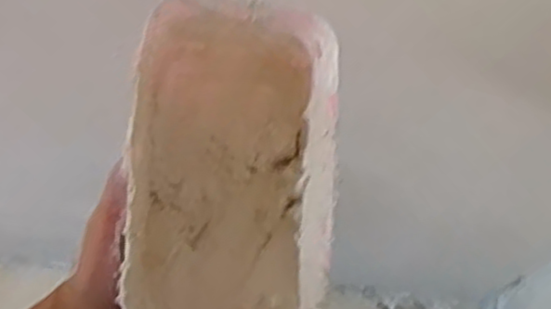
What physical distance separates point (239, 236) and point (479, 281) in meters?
1.097

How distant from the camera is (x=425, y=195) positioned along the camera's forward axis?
141.4 cm

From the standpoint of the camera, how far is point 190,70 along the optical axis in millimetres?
446

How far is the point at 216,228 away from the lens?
17.25 inches

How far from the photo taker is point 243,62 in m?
0.455

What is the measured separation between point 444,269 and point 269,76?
107.6cm

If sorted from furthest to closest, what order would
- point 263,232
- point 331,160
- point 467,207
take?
point 467,207, point 263,232, point 331,160

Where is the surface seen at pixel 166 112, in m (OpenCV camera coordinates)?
(-0.066, -0.025, 0.439)

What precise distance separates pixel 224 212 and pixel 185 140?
0.050m

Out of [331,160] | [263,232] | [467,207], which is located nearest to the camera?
[331,160]

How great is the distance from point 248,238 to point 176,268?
48 millimetres

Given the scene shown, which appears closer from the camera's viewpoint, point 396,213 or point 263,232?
point 263,232

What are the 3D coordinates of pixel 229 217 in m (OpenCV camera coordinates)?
(-0.028, 0.039, 0.442)

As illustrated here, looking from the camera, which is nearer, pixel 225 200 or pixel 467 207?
pixel 225 200

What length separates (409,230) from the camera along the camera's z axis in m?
1.437

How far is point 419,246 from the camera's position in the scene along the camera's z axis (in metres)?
1.446

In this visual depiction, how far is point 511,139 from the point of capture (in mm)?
1357

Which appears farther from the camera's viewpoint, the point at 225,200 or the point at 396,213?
the point at 396,213

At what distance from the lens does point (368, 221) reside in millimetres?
1415

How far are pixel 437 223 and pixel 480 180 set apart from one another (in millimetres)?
118

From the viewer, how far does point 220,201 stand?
44.3 centimetres

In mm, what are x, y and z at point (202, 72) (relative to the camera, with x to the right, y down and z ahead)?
(-45, -51, 449)

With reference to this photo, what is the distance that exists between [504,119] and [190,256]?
104.5cm
